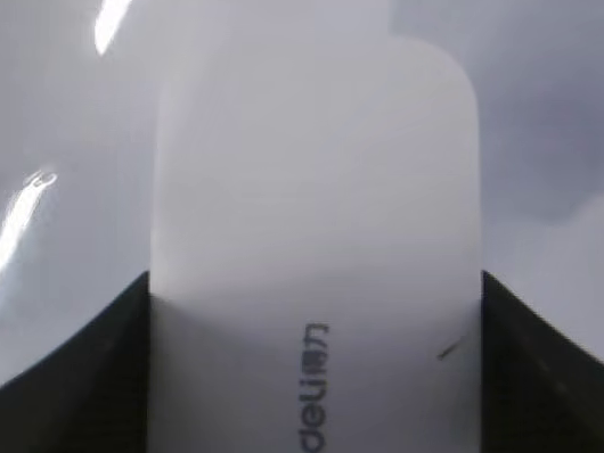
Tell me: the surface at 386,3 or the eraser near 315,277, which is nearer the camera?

Of the surface at 386,3 and the eraser near 315,277, the one in front from the camera's view is the eraser near 315,277.

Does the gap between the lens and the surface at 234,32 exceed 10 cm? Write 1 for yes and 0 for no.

1

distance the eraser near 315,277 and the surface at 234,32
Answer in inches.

Straight-line distance, the eraser near 315,277 to the surface at 234,32: 6 in.

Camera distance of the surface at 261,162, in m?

Seen from the camera, the surface at 261,162 lies at a depth of 0.11 m.

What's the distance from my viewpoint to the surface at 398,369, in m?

The depth of the surface at 398,369 is 0.10 m.

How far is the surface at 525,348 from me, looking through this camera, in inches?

The estimated depth of the surface at 525,348 from the camera is 3 in.

